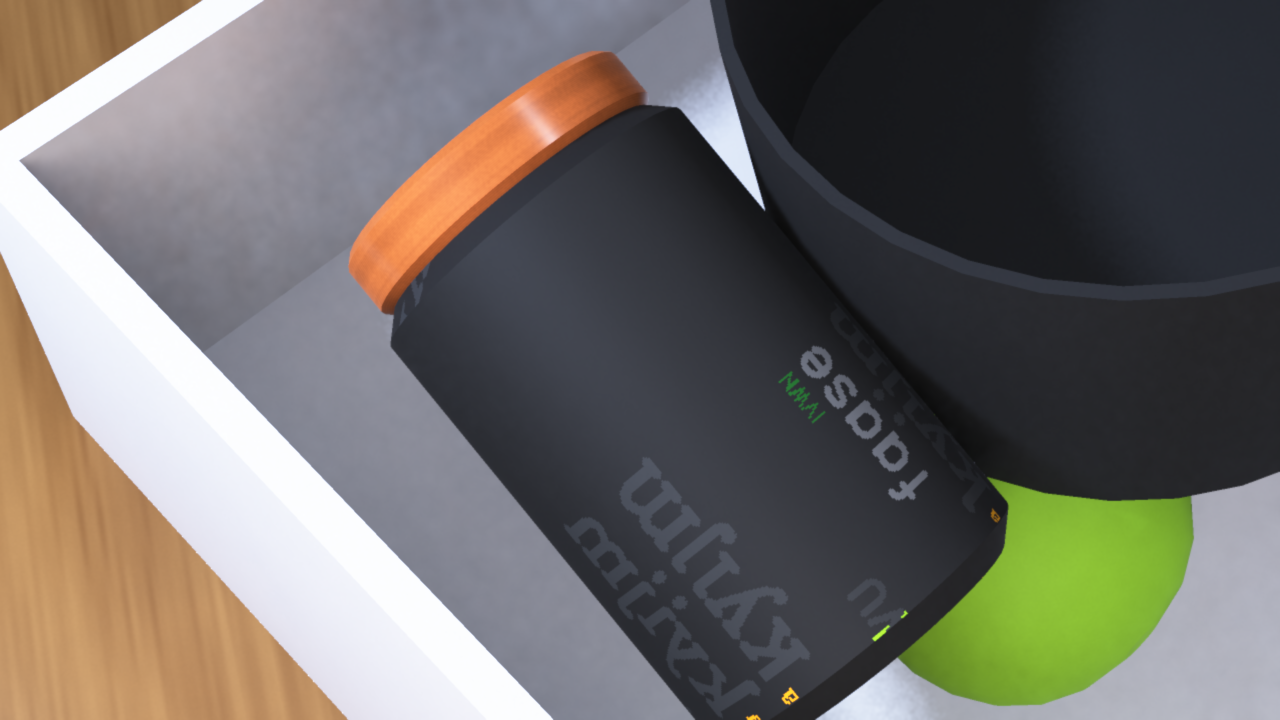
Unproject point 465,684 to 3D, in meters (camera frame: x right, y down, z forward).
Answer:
(-0.034, 0.063, 0.397)

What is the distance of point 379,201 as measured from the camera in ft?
1.908

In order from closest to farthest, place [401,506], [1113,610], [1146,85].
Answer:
[1113,610] → [1146,85] → [401,506]

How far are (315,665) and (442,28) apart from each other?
0.170 meters

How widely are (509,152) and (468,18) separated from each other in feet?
0.513

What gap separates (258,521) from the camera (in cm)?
44.8

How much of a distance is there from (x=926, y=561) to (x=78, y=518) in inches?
9.91

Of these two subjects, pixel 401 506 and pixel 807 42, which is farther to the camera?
pixel 401 506

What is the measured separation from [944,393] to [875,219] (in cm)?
6.0

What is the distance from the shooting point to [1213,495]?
1.817ft

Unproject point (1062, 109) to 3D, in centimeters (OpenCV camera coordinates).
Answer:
(10.3, -6.1, 50.0)

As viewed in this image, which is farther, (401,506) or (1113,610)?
(401,506)

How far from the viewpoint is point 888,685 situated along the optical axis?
524 millimetres

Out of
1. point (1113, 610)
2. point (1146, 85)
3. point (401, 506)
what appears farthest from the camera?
point (401, 506)

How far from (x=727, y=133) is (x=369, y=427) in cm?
14.1

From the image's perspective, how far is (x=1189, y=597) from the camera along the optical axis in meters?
0.539

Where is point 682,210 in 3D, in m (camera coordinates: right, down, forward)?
(0.008, -0.030, 0.407)

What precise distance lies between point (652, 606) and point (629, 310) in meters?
0.060

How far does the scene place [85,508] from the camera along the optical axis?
54.6 centimetres

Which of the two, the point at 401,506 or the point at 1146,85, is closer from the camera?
the point at 1146,85

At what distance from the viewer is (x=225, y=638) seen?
529mm

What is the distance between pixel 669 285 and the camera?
40.0 centimetres

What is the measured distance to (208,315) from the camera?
557 millimetres
